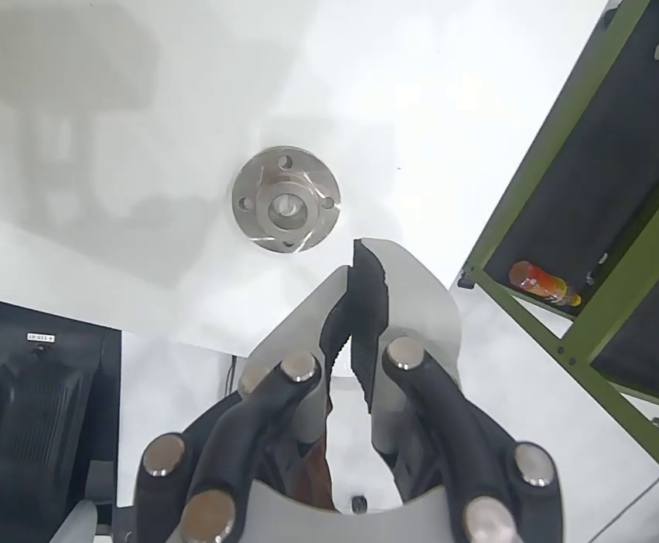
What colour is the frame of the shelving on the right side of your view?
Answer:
The shelving frame is green.
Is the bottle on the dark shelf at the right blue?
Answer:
No, it's orange.
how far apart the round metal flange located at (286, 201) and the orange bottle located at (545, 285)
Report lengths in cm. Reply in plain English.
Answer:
Approximately 80.5 centimeters.
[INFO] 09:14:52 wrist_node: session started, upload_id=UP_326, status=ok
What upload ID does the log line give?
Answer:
UP_326
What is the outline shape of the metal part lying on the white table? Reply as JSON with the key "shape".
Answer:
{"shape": "round"}
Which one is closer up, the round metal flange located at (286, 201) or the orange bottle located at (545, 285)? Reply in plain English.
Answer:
The round metal flange is in front.
